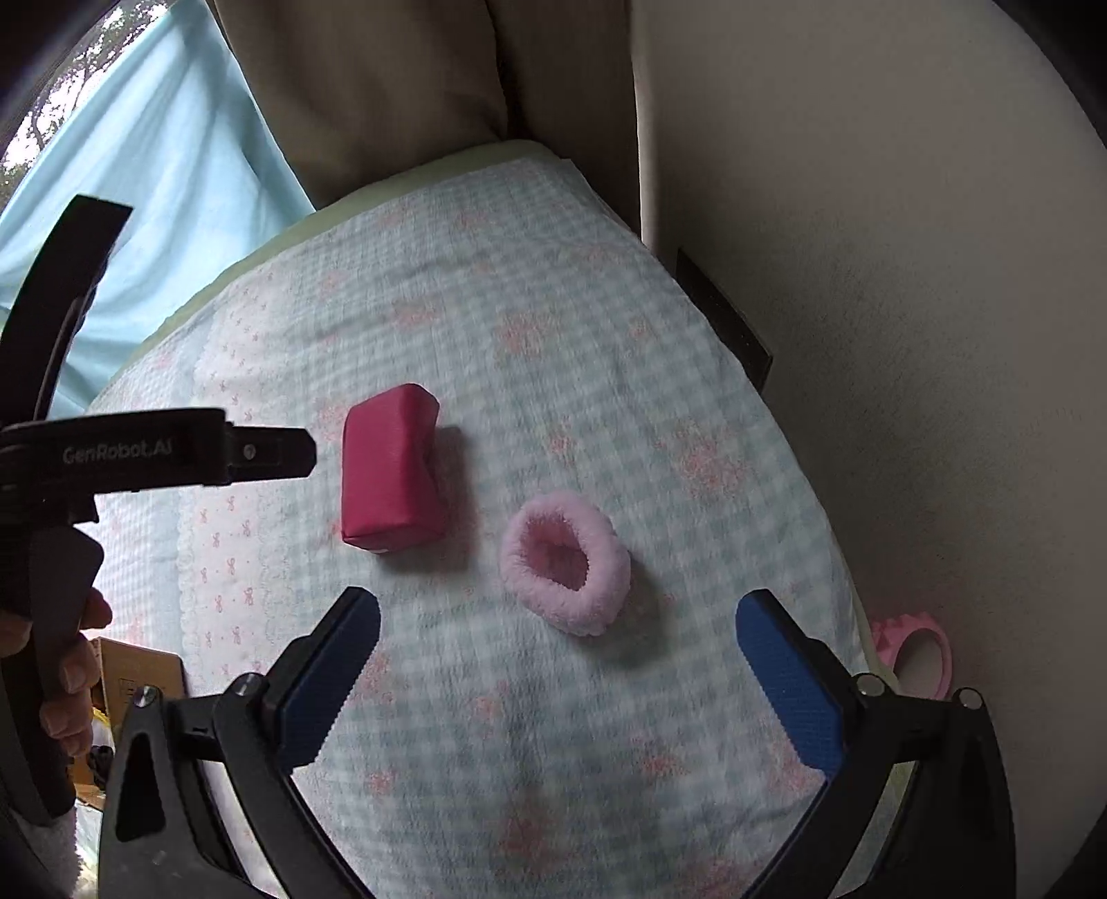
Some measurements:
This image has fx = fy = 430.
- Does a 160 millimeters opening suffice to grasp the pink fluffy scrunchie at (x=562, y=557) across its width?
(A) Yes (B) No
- (A) Yes
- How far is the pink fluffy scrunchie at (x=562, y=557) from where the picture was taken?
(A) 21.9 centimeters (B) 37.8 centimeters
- (A) 21.9 centimeters
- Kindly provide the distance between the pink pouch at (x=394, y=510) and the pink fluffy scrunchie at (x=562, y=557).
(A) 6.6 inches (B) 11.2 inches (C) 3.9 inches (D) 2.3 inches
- (C) 3.9 inches
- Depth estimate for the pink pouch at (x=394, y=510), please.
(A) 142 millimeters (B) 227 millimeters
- (B) 227 millimeters
